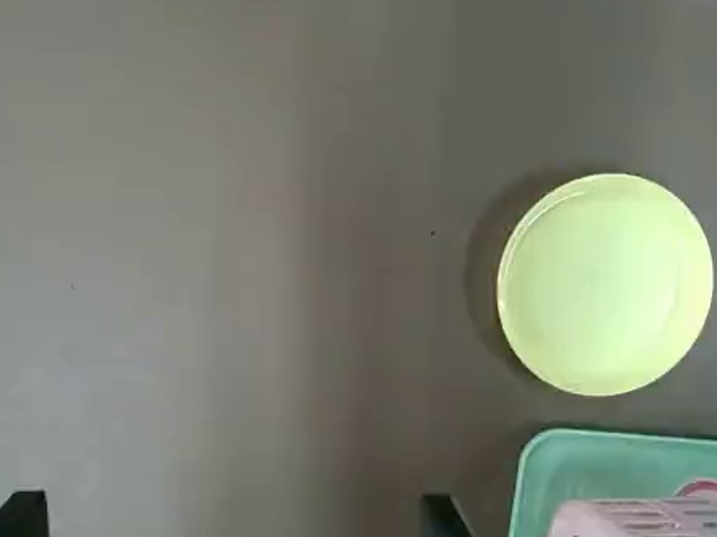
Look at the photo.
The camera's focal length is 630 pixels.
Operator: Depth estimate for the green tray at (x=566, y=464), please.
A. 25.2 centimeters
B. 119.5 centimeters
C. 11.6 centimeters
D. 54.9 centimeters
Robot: D
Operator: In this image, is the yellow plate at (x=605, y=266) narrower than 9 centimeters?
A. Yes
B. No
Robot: B
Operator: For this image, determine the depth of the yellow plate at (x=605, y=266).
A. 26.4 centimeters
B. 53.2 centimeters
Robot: B
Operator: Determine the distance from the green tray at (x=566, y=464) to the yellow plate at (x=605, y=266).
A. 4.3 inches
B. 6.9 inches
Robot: B
